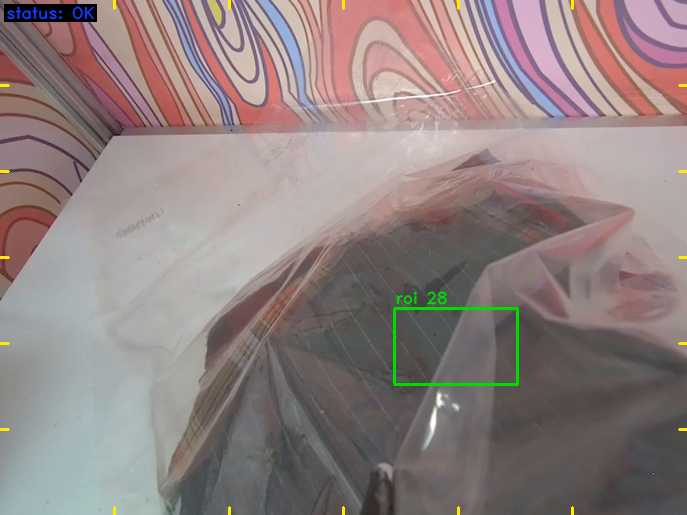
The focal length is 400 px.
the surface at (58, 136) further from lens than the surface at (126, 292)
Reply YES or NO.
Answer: YES.
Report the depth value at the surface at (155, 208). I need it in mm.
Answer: 529
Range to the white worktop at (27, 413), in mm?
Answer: 416
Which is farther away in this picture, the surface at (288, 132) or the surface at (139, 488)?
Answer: surface at (288, 132)
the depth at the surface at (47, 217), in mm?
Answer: 613
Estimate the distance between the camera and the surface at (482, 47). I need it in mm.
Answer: 422
